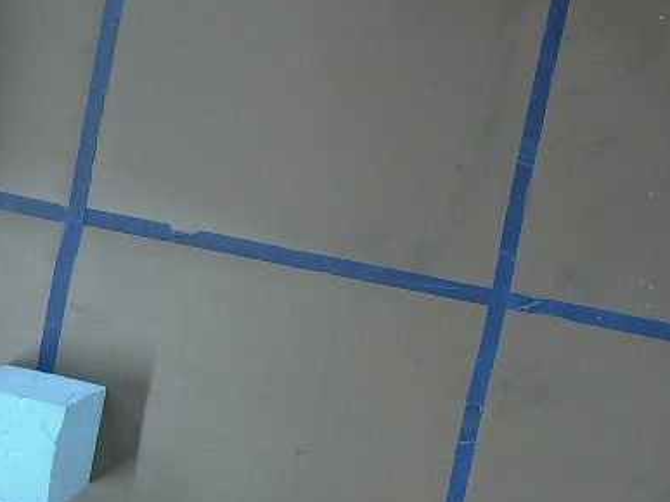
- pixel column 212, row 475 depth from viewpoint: 46 cm
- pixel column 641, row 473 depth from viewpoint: 45 cm
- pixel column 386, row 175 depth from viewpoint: 45 cm
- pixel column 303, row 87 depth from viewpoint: 45 cm
